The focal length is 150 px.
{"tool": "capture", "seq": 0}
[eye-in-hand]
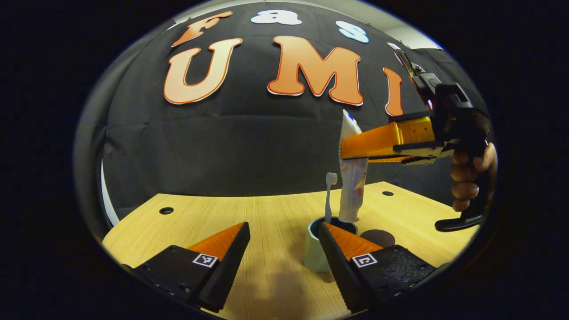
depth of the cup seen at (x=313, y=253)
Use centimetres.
17.0 cm

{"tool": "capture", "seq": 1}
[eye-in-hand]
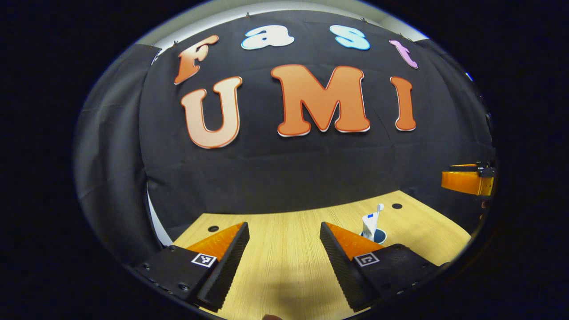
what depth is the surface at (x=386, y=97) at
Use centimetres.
40.2 cm

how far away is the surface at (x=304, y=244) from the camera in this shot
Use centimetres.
43.1 cm

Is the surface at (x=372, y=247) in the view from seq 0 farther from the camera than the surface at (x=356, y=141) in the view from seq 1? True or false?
false

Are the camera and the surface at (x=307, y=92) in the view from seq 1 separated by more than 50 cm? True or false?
false

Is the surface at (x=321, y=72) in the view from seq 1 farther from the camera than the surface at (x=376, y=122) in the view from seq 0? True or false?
false

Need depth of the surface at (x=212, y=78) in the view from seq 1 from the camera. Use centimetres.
40.2 cm

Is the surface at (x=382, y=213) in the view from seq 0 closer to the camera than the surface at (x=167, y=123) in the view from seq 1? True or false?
true

